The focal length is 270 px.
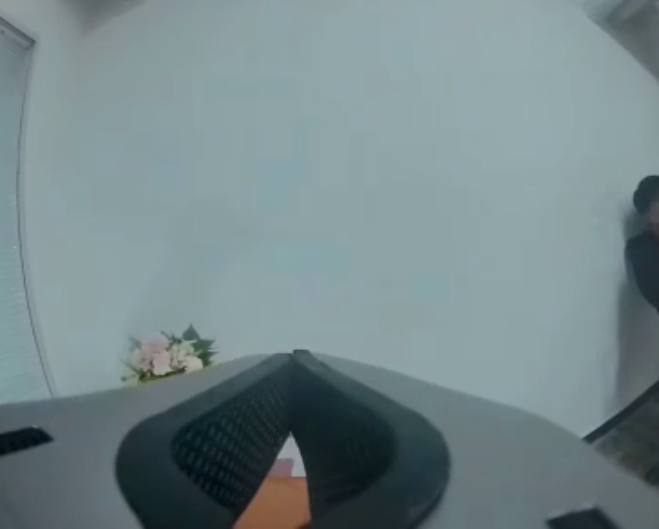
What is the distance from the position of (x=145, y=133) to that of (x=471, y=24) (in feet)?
4.674

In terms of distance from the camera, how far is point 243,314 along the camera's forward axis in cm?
93.6

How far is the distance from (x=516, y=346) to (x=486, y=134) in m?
0.777

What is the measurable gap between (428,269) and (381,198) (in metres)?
0.283

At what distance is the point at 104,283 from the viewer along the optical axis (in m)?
0.925

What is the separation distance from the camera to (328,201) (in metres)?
0.892

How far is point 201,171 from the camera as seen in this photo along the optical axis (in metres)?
0.884

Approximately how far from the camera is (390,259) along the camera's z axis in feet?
2.987

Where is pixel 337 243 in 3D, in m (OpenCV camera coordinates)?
(0.028, -0.068, 0.907)

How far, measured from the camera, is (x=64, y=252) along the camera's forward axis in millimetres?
814

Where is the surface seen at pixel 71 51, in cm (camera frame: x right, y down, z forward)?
(-124.1, -98.7, 72.2)

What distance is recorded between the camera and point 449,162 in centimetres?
87.5

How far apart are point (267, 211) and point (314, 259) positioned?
0.231 m

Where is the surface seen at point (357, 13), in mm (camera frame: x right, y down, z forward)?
(142, -973, 811)

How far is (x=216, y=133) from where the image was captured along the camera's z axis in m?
0.870

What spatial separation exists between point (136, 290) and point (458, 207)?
1.230m

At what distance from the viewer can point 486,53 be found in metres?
0.824

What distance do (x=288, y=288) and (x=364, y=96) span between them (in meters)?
0.724
